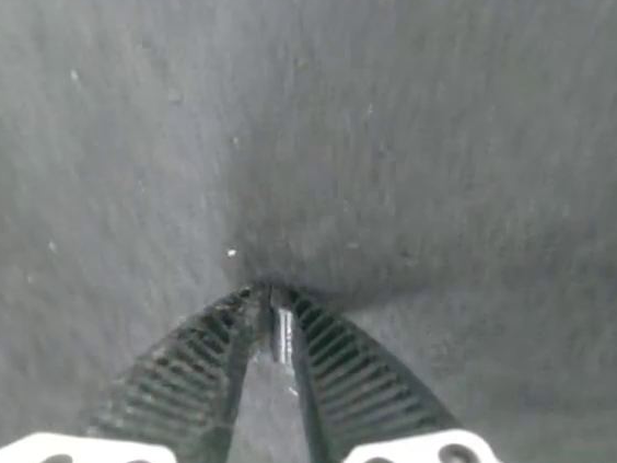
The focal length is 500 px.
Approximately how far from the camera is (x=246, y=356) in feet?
0.340

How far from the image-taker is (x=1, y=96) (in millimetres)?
96

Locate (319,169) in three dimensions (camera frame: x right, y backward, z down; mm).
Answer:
(2, -101, -13)

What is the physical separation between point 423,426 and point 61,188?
83 millimetres

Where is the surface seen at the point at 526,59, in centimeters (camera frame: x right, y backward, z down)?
(4.0, -9.2, -3.2)

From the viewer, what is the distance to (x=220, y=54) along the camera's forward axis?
0.091 meters

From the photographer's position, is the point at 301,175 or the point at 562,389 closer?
the point at 301,175

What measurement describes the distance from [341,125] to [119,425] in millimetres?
66

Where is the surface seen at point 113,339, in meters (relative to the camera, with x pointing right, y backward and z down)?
(-0.047, -0.119, 0.026)

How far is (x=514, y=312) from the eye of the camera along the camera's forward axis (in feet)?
0.379

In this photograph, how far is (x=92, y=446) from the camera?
0.245 feet

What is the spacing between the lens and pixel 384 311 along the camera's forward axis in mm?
117

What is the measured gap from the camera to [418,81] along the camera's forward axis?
0.094m

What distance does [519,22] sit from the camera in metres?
0.089

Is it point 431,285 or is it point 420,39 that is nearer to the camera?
point 420,39

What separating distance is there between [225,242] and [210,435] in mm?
39

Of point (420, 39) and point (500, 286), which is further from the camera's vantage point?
point (500, 286)

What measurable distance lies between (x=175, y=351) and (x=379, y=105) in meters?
0.062

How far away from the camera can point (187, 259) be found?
0.108m

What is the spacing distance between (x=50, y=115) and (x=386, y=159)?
0.066m

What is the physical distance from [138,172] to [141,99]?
1.5 centimetres
